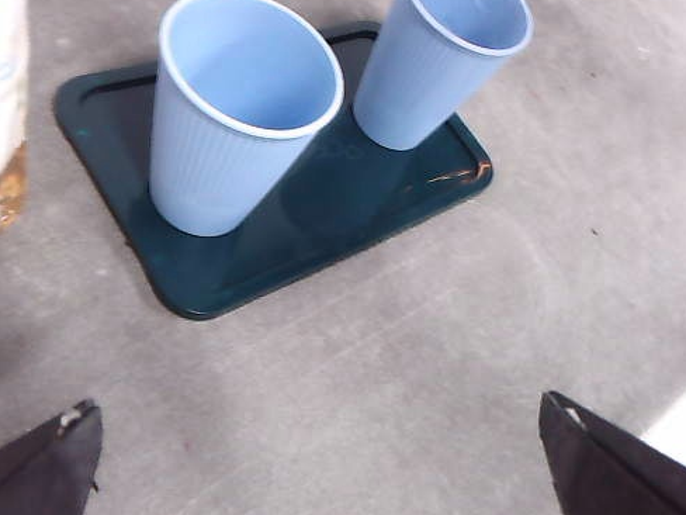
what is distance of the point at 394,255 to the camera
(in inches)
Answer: 16.1
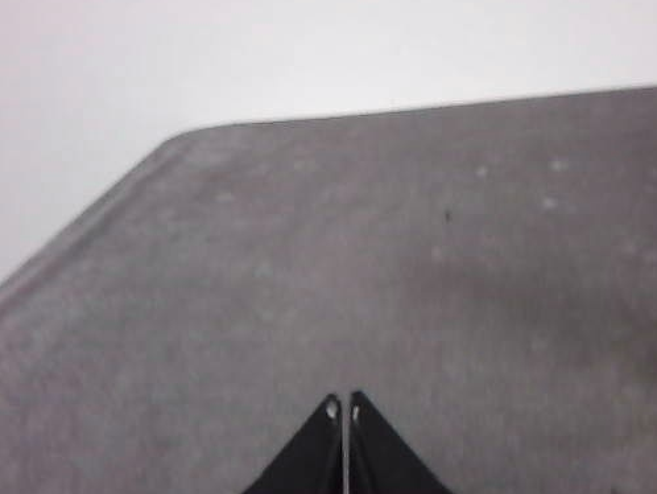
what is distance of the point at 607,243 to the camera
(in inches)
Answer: 15.6
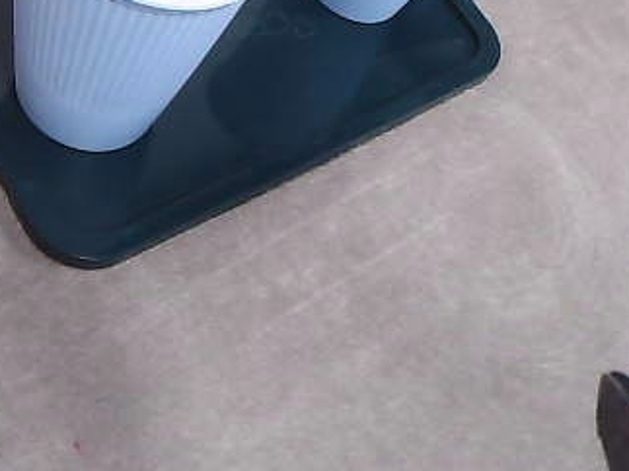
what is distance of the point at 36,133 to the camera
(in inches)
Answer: 13.4
